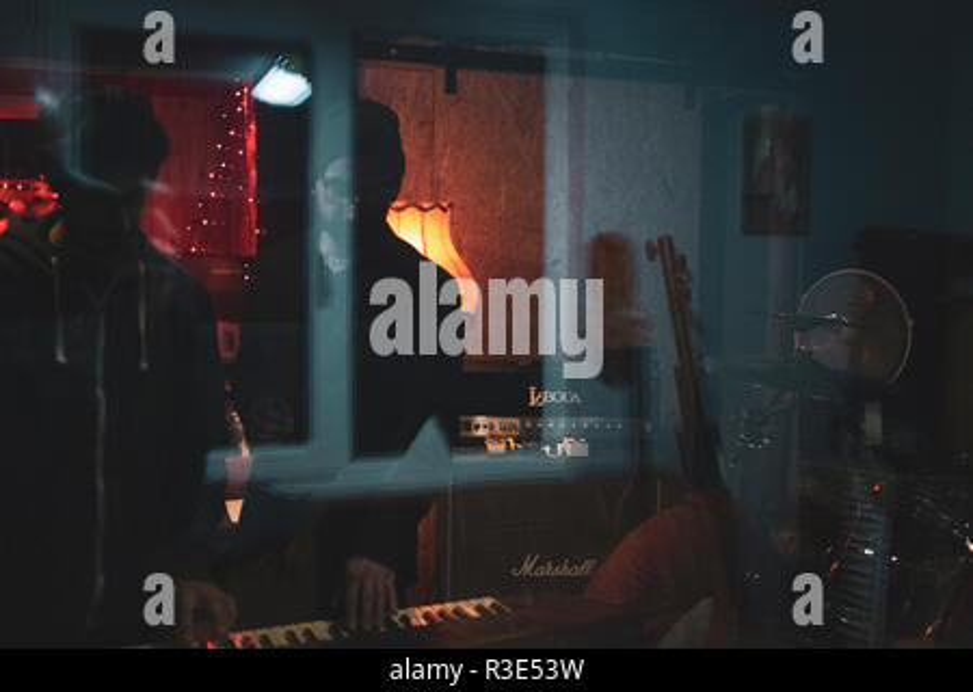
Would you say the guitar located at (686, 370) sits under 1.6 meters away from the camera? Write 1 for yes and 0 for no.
0

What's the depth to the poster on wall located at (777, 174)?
2.78 meters

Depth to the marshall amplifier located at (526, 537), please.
2.73 meters

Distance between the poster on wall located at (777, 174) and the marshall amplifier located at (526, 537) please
1.17 meters

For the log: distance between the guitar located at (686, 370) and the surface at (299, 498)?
1.05 meters

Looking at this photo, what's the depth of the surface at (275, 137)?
2.51 meters

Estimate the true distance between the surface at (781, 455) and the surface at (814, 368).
0.25 meters

